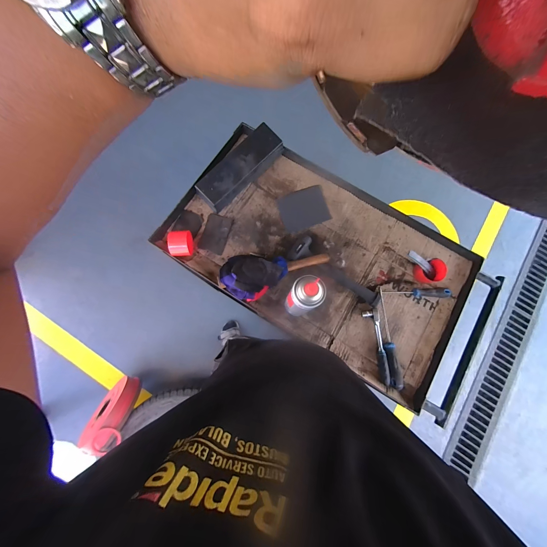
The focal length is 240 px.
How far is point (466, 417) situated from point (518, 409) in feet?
0.97

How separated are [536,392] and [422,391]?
4.515 feet

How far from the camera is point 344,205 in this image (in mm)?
707

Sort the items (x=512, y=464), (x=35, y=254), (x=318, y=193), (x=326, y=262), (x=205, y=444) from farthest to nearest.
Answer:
1. (x=512, y=464)
2. (x=35, y=254)
3. (x=318, y=193)
4. (x=326, y=262)
5. (x=205, y=444)

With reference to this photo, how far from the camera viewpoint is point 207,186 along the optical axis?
66.1 centimetres

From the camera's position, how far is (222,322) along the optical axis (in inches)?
64.57

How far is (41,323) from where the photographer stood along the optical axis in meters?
1.08

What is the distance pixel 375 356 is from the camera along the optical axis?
0.63m

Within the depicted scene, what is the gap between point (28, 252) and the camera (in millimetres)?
1076

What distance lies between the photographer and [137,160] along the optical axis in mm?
1367

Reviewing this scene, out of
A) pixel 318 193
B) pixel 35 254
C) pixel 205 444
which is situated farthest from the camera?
pixel 35 254

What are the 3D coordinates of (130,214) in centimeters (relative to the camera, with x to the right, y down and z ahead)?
(-87.8, -36.2, 146.5)

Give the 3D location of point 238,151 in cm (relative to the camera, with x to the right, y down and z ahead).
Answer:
(-10.0, -34.7, 67.8)

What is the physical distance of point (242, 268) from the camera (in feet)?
1.93

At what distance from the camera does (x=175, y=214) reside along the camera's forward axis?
68.0cm

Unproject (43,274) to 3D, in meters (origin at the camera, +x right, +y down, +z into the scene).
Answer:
(-1.129, 0.005, 1.168)

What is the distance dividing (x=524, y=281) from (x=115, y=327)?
8.311 ft

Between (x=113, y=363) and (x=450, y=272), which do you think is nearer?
(x=450, y=272)

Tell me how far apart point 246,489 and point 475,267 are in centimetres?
78.3

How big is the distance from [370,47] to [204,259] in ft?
2.09

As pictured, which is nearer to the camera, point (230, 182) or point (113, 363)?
point (230, 182)

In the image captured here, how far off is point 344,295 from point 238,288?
0.954 ft

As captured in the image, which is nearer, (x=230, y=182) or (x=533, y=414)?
(x=230, y=182)
